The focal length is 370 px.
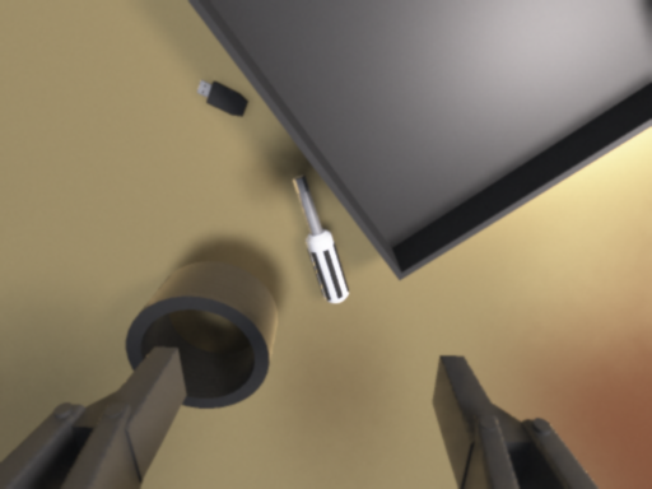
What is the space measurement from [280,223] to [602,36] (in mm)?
223

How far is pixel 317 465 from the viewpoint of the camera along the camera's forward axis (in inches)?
14.37

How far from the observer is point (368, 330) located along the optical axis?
29.9cm

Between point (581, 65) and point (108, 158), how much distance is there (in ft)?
0.977

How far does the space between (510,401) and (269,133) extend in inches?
12.11

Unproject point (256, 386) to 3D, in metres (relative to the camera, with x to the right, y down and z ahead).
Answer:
(-0.049, 0.100, 0.259)

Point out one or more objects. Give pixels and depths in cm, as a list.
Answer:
- plug [223,98]: 22.2 cm
- screwdriver [321,248]: 24.8 cm

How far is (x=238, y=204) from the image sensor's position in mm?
255

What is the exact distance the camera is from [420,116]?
22.9 centimetres

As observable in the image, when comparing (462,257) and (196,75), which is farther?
(462,257)

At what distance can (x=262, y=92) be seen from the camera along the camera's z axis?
18.8 centimetres

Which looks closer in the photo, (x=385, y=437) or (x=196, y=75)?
(x=196, y=75)

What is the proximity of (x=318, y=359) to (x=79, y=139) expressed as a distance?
0.236 meters

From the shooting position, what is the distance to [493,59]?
216 millimetres

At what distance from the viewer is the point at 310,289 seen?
0.283 meters

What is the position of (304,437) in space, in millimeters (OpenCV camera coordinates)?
(-20, 182, 349)

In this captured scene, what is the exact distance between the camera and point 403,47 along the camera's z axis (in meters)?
0.213

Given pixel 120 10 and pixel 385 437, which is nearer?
pixel 120 10
